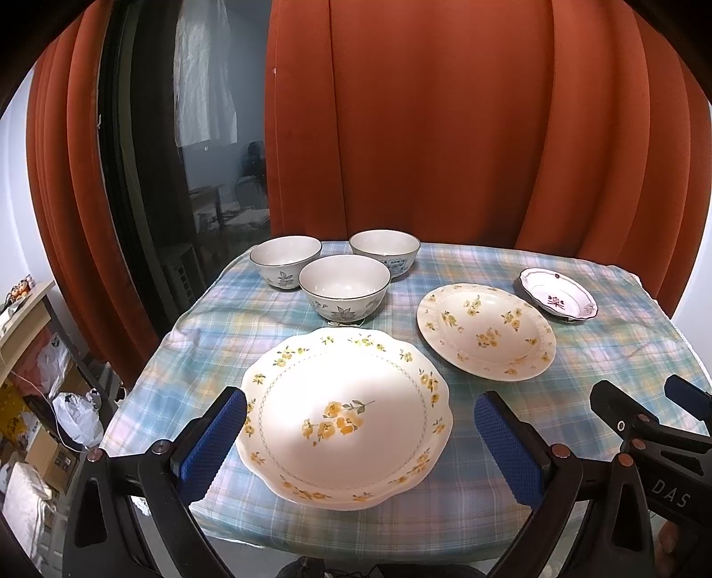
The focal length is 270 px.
The camera is separated from the scalloped plate located at [342, 418] by 0.26 meters.
Point [179, 206] appears at a camera distance of 0.97 meters.
The direct distance between the scalloped plate located at [342, 418] and point [535, 317] works out to 0.31 meters.
Of the two, point [398, 109] and point [535, 317], the farther is point [398, 109].
Measured from the camera, point [195, 454] is 0.06 meters away.
Comparing how far point [188, 333] and point [208, 439] are from the camera, the nearer is point [208, 439].
